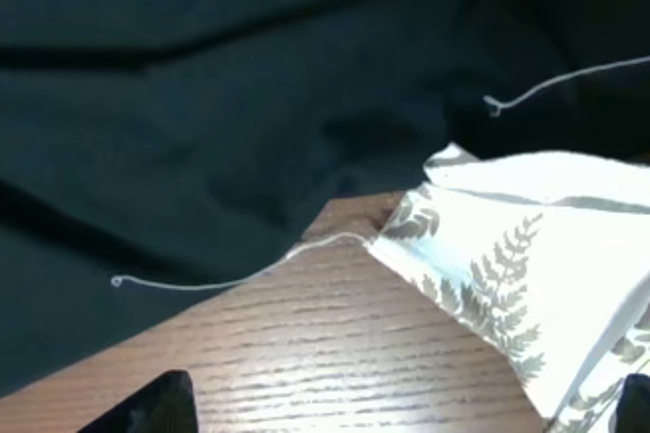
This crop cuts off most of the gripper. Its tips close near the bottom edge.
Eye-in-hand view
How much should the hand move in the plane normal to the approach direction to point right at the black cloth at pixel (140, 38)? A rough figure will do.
105 mm to the left / 20 mm up
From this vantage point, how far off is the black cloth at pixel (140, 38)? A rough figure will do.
~251 mm
